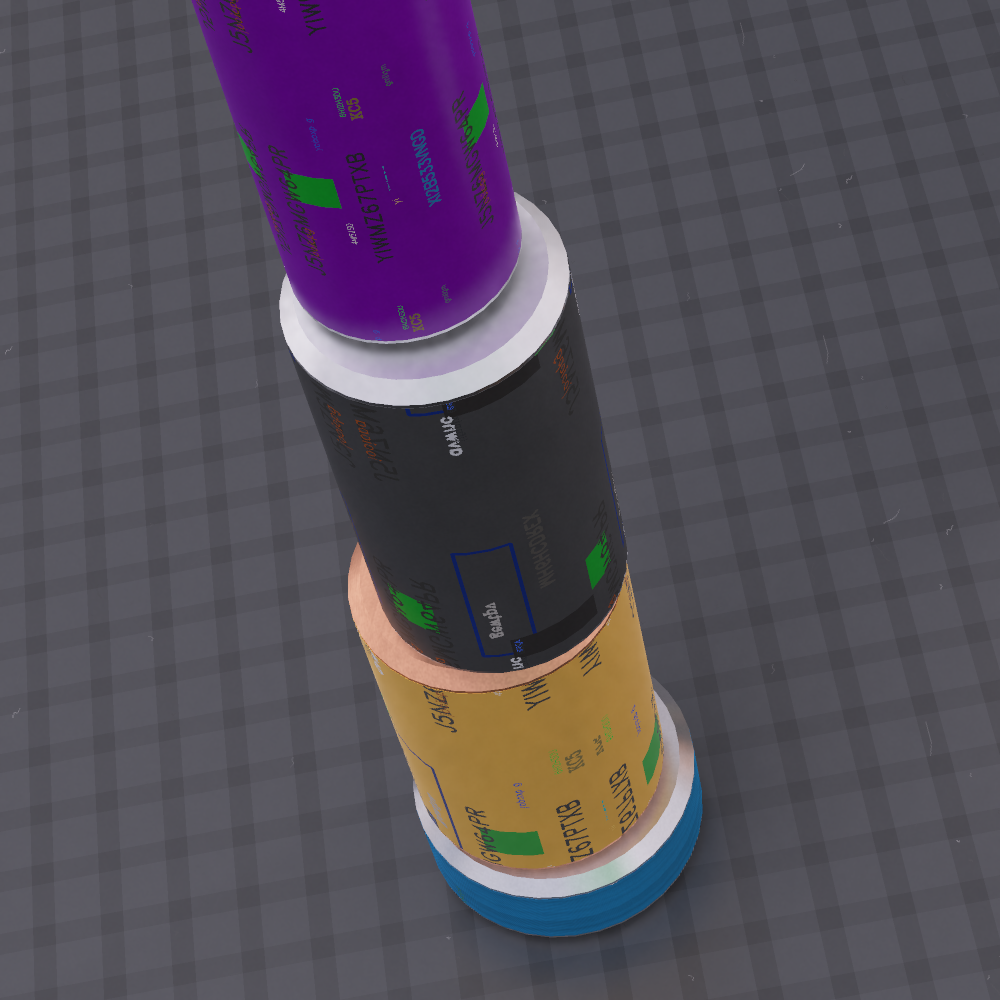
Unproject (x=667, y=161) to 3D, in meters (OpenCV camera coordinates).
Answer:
(0.061, -0.124, 0.934)

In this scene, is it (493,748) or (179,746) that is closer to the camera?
(493,748)

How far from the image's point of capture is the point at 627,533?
33.20 inches

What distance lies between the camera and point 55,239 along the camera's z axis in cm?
95.9

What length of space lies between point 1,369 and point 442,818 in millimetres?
290

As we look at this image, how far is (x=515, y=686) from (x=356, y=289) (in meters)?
0.150

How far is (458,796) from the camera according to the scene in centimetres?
70.7

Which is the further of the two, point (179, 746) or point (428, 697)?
point (179, 746)

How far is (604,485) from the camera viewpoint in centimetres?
62.0

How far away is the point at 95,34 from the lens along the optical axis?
102.0 cm

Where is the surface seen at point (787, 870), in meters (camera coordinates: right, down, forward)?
(0.086, 0.111, 0.765)

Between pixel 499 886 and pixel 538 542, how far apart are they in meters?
0.172

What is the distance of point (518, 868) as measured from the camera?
73.5cm

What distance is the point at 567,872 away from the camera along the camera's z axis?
737 millimetres

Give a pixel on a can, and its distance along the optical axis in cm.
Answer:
(476, 468), 57.3 cm

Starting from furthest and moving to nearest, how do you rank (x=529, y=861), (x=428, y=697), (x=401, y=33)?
(x=529, y=861)
(x=428, y=697)
(x=401, y=33)

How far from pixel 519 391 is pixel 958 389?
332 mm

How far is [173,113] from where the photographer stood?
0.987 meters
